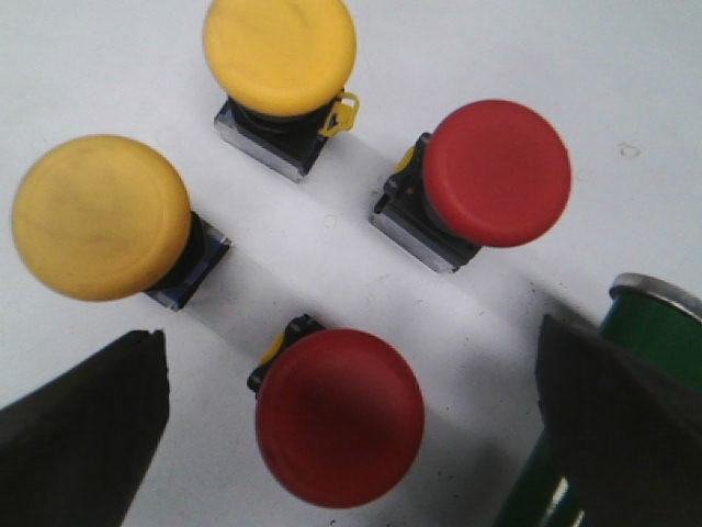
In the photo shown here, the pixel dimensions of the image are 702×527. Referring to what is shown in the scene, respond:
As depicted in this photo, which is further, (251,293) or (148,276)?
(251,293)

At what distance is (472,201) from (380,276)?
76 millimetres

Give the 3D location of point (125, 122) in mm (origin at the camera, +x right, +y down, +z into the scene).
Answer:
(-83, -43, 198)

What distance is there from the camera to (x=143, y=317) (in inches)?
7.43

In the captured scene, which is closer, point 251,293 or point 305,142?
point 305,142

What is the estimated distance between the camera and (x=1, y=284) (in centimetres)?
18.4

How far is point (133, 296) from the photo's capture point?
18.9 centimetres

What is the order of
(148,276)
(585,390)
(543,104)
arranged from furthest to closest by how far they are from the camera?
1. (543,104)
2. (148,276)
3. (585,390)

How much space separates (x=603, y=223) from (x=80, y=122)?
20.3 centimetres

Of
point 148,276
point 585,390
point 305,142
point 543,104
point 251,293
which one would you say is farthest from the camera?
point 543,104

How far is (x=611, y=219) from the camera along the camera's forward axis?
0.218m

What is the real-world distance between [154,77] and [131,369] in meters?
0.145

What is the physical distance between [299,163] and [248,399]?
0.277ft

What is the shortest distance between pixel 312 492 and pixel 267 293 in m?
0.089

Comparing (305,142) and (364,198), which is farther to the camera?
(364,198)

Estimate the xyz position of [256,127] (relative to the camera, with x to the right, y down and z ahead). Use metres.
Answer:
(-0.030, -0.035, 0.170)

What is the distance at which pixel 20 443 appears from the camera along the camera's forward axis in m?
0.061

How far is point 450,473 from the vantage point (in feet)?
0.637

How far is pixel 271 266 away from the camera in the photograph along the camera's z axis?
0.647ft

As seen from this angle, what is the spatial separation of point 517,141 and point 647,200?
116 mm

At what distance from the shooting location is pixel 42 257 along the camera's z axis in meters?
0.117

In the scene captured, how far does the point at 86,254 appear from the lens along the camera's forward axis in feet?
0.388

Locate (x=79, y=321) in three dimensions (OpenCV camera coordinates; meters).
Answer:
(-0.093, 0.028, 0.186)
